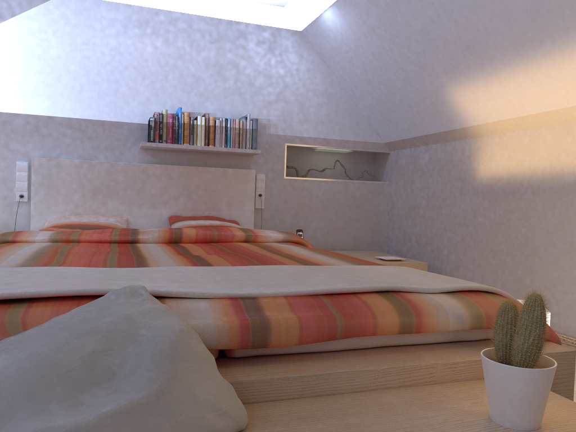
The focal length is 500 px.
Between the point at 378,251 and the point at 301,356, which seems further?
the point at 378,251

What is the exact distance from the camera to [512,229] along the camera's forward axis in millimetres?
3181

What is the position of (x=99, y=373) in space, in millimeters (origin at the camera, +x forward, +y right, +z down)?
(841, -318, 265)

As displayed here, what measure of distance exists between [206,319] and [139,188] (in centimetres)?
284

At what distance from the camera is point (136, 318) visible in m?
0.97

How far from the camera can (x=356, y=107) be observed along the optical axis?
4.48 metres

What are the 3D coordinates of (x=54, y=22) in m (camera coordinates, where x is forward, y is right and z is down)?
(3.64, -1.71, -1.42)

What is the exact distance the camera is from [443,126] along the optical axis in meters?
3.72

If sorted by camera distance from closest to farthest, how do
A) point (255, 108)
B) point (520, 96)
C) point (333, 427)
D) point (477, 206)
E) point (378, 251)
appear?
point (333, 427)
point (520, 96)
point (477, 206)
point (255, 108)
point (378, 251)

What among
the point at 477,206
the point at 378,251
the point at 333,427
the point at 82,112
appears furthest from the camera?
the point at 378,251

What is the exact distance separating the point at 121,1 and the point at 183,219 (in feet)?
5.65

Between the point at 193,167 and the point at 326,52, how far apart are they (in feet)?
4.91

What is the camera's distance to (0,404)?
2.50ft

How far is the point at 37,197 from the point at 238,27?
2051 millimetres

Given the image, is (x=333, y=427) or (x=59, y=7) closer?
(x=333, y=427)

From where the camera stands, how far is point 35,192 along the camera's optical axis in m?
3.55

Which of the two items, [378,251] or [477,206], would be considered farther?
[378,251]

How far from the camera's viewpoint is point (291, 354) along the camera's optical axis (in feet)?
4.14

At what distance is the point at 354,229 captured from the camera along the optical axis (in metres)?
4.51

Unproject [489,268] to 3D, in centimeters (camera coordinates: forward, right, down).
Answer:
(336, 136, 35)

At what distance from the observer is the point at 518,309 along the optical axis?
1.04 m

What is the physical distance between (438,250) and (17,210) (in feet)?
10.4

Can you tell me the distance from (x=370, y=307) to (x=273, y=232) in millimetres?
1900
